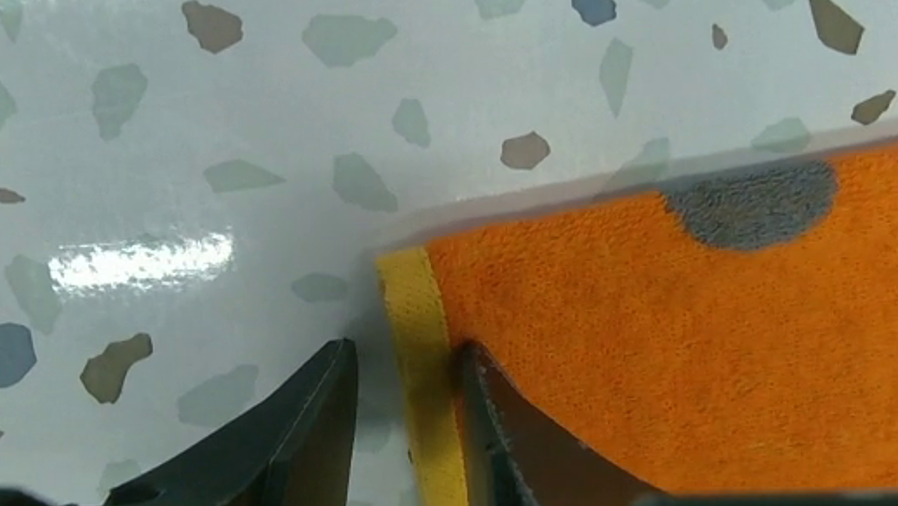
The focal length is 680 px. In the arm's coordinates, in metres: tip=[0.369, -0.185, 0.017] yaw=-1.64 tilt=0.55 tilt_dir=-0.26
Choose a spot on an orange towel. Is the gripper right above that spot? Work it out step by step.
Orange towel: pixel (770, 327)
Going straight down, the gripper lands at: (406, 354)
Gap right in the picture ≈ 0.085 m
Gap up in the picture ≈ 0.003 m
Picture right, in the arm's axes = (cos(yaw), sin(yaw)) = (cos(-1.64), sin(-1.64)) = (-0.069, -0.998)
Picture up, in the arm's axes = (-sin(yaw), cos(yaw)) = (0.998, -0.069)
Move = gap right × picture right + gap up × picture up = 0.085 × (-0.069, -0.998) + 0.003 × (0.998, -0.069) = (-0.003, -0.085) m
New position = tip + move = (0.369, -0.185) + (-0.003, -0.085) = (0.366, -0.270) m
Distance to move = √((-0.003)² + (-0.085)²) = 0.085 m
Lined up (within 0.02 m)? 0.085 ≥ 0.02, so no
